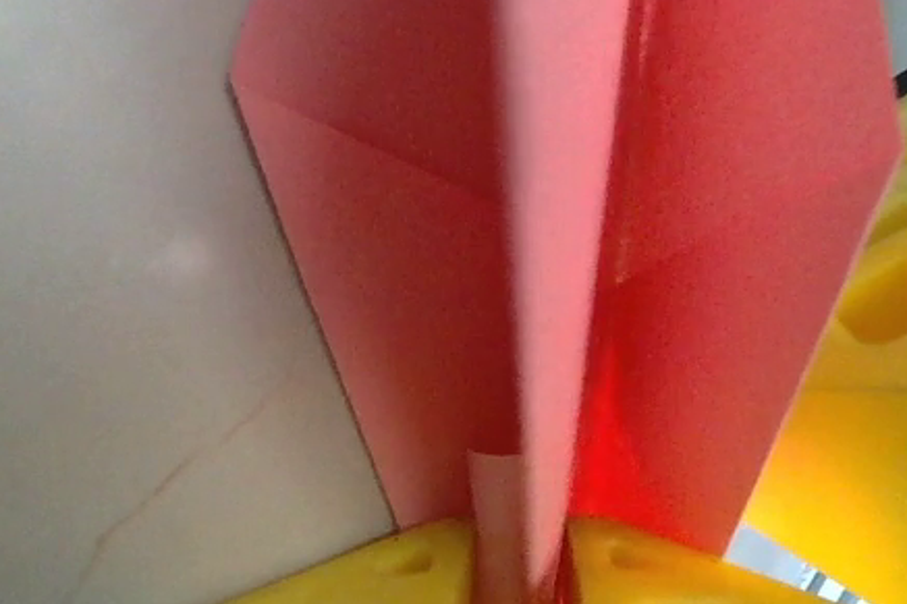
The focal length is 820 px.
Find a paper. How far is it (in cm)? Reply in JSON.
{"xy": [563, 69], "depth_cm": 5.6}
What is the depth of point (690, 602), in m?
0.07
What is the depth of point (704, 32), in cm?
6.6
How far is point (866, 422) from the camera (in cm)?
7.4
